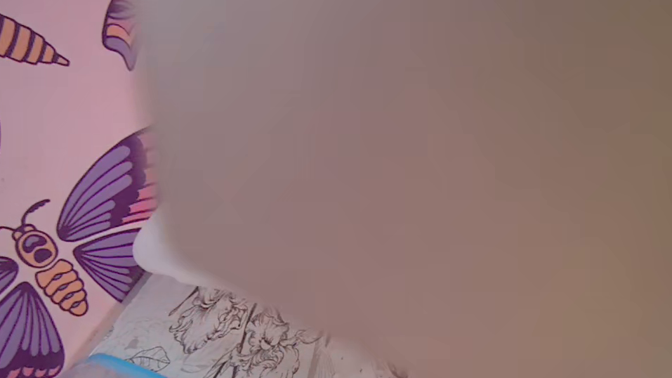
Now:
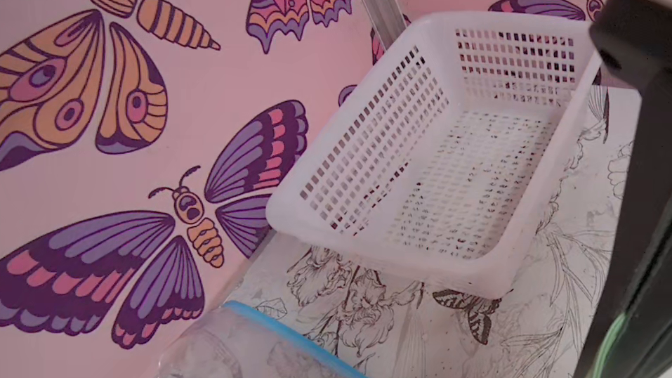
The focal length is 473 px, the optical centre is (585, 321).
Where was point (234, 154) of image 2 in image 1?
[95, 185]
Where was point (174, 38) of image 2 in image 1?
[5, 53]
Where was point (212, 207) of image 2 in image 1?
[68, 246]
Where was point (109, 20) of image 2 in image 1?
out of view
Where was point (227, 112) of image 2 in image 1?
[82, 137]
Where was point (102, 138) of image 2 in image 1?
out of view
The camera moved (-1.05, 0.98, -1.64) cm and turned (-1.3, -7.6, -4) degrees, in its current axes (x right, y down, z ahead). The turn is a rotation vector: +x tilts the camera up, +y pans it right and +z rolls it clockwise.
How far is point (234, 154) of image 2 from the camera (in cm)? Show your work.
In image 1: (95, 185)
Lens distortion: small, but non-square pixels can throw off triangulation
Estimated depth ≈ 56.4 cm
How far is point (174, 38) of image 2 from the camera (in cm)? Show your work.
In image 1: (5, 53)
Lens distortion: small, but non-square pixels can throw off triangulation
Estimated depth ≈ 48.7 cm
